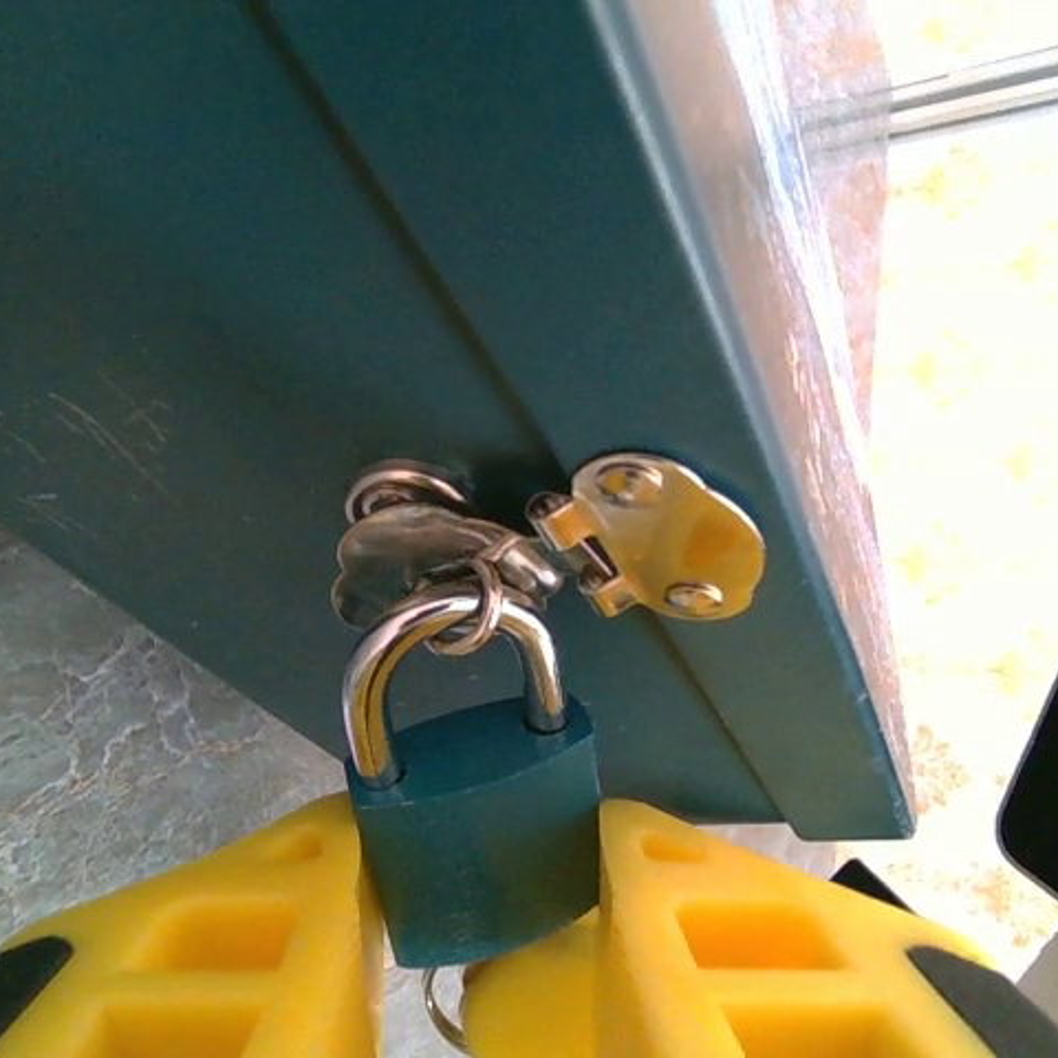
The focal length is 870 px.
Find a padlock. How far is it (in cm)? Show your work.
Location: (477, 799)
Endpoints: (350, 797), (593, 741)
Apparent span = √((593 − 350)² + (797 − 741)²) = 249 px
Physical span ≈ 2.3 cm
Distance from the camera = focal length × physical span / apparent span = 870 × 2.3 / 249 = 8.0 cm
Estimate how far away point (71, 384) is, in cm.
7.1
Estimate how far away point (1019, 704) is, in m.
0.56
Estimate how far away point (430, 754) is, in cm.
8.2
